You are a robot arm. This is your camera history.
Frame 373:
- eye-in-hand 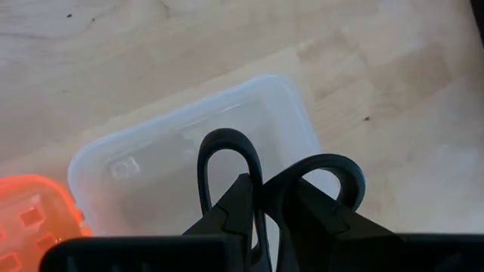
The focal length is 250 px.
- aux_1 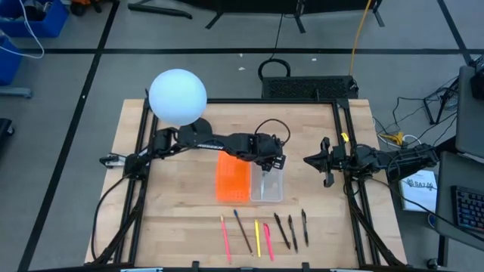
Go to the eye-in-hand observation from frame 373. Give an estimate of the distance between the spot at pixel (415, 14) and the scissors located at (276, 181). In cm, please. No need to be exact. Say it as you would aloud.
twenty-five centimetres
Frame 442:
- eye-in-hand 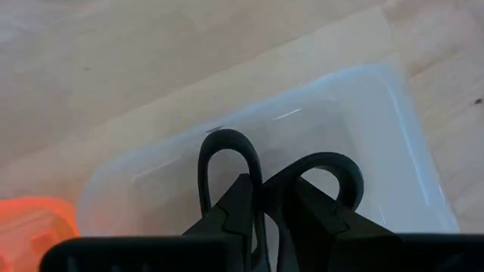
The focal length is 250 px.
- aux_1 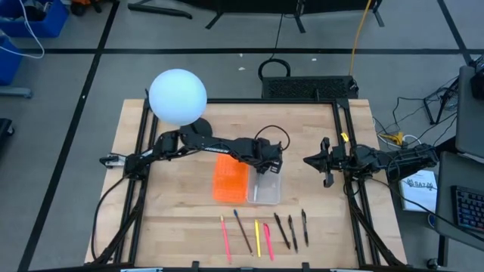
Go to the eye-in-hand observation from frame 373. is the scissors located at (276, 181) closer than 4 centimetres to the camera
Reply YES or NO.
NO
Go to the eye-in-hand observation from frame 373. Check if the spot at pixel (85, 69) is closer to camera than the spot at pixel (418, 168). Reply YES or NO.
YES
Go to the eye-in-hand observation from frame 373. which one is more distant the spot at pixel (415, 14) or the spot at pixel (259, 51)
the spot at pixel (415, 14)
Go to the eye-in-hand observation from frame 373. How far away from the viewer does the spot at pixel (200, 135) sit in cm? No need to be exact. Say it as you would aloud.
sixteen centimetres
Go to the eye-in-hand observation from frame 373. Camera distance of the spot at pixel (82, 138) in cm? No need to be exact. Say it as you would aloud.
fourteen centimetres
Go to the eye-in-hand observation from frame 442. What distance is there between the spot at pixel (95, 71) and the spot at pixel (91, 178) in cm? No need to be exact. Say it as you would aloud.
five centimetres
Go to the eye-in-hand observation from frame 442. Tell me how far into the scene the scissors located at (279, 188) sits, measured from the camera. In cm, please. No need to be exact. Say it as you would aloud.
nine centimetres
